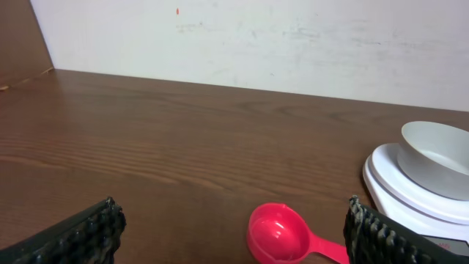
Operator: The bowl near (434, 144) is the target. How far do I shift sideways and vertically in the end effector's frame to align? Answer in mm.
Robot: 274 right; 85 down
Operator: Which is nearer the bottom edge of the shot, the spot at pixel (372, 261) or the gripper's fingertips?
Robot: the spot at pixel (372, 261)
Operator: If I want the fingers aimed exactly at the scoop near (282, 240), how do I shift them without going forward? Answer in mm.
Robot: 50 right; 141 down
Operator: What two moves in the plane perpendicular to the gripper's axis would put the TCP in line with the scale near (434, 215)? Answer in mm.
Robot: 224 right; 129 down
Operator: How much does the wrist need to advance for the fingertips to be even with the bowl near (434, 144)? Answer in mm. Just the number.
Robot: 215
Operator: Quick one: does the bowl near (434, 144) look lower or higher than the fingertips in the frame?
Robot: higher
